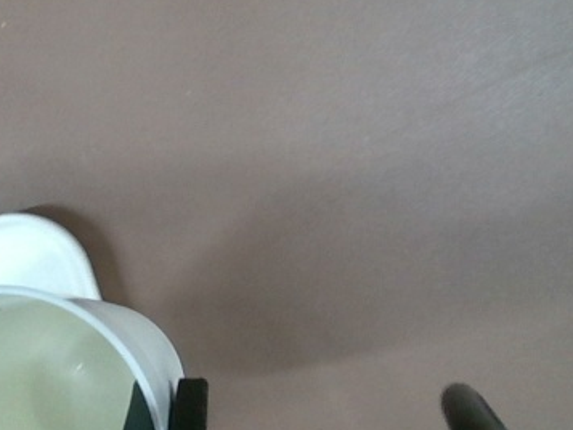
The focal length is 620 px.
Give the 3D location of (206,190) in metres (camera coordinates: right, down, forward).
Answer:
(-0.035, -0.011, 0.267)

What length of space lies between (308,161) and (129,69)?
8.7 centimetres

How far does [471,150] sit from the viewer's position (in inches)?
10.56

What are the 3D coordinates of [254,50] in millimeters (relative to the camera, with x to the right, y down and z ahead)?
(-14, -70, 262)

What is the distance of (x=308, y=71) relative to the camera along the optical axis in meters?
0.263

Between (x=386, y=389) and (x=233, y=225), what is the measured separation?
0.096m

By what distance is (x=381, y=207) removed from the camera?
270 millimetres

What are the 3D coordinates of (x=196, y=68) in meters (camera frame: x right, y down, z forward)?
(-0.039, -0.063, 0.262)

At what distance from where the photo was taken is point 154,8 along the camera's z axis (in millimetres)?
259

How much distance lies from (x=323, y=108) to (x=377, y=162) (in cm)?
3.3

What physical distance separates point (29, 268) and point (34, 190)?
0.035 m

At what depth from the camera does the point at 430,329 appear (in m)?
0.275

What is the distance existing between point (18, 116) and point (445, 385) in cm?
21.9

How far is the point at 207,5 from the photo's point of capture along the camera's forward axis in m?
0.259

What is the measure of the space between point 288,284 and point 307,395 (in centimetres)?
5.0

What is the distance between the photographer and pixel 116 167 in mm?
265

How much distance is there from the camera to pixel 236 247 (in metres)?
0.270

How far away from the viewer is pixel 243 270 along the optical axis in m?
0.271
